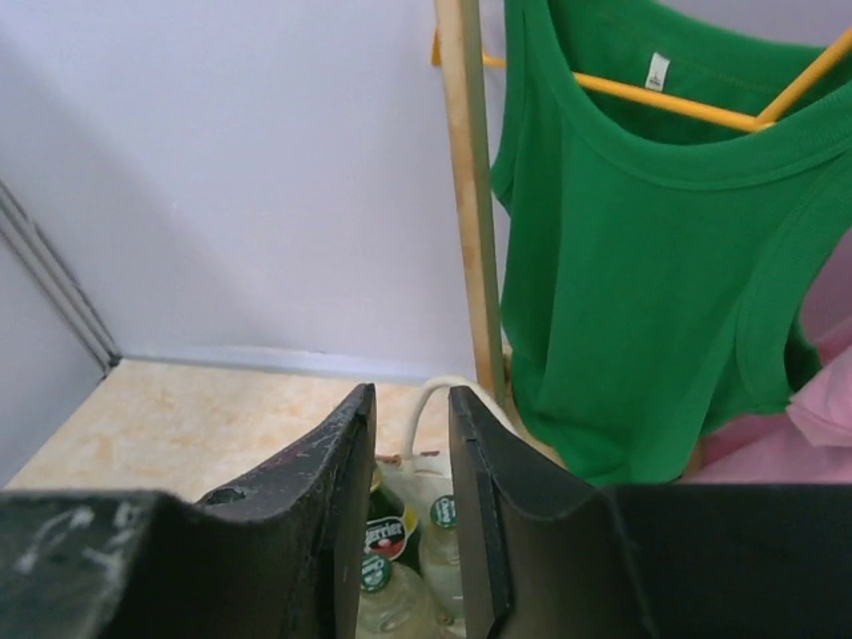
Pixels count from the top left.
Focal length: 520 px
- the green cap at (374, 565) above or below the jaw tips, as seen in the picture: below
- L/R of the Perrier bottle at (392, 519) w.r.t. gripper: left
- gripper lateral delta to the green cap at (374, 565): left by 30 mm
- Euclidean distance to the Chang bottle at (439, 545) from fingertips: 272 mm
